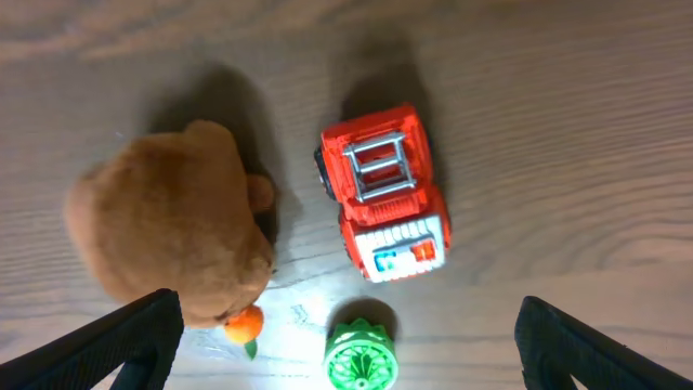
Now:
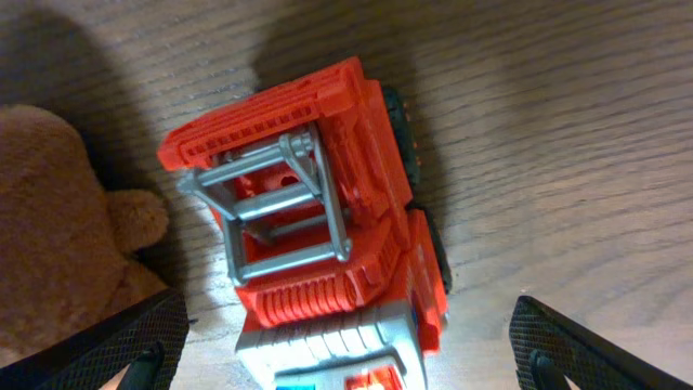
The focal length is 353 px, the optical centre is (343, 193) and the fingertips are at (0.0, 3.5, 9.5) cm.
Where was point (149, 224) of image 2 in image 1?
[266, 197]
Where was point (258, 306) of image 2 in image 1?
[368, 213]
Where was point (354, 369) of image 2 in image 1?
[414, 243]
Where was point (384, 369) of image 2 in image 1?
[428, 242]
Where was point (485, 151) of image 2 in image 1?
[467, 159]
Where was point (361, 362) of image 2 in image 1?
[417, 239]
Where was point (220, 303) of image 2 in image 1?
[295, 258]
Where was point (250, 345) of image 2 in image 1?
[361, 233]
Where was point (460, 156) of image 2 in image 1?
[453, 161]
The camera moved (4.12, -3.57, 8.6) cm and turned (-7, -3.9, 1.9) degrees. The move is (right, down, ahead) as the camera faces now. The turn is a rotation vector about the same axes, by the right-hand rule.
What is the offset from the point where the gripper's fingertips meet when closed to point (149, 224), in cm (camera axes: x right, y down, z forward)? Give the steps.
Match in image 1: (266, 197)
Lens distortion: small
With the camera's turn undone = (266, 197) rotated by (7, 3.9, -1.9) degrees = (290, 156)
Shift in x = 290 - 149 = 141 px
Pixels from centre = 290 - 343 = -53 px
Depth = (focal length * move right - pixels from centre * move ahead) / shift = (353 * 4.12 - (-53) * 8.6) / 141 = (1454.36 - (-455.8)) / 141 = 1910.16 / 141 = 13.5 cm
Right of the camera = (x - centre x) * depth / focal length = (149 - 343) * 13.5 / 353 = -7.4 cm
Down from the camera = (y - centre y) * depth / focal length = (224 - 193) * 13.5 / 353 = 1.2 cm
Offset = (right, down, depth) - fingertips = (-7.4, 1.2, 13.5) - (0.0, 3.5, 9.5) = (-7.4, -2.3, 4.0) cm
Between the fingers? no
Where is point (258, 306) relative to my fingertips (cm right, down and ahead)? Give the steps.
Match in image 1: (368, 213)
Lens distortion: small
With the camera's turn undone = (368, 213) rotated by (7, 3.9, -1.9) degrees = (392, 169)
Shift in y = 169 - 306 = -137 px
Pixels from centre = 169 - 193 = -24 px
Depth = (focal length * move down - pixels from centre * move ahead) / shift = (353 * (-3.57) - (-24) * 8.6) / (-137) = (-1260.21 - (-206.4)) / (-137) = -1053.81 / (-137) = 7.7 cm
Right of the camera = (x - centre x) * depth / focal length = (258 - 343) * 7.7 / 353 = -1.9 cm
Down from the camera = (y - centre y) * depth / focal length = (306 - 193) * 7.7 / 353 = 2.5 cm
Offset = (right, down, depth) - fingertips = (-1.9, 2.5, 7.7) - (0.0, 3.5, 9.5) = (-1.9, -1.0, -1.8) cm
Between the fingers? maybe
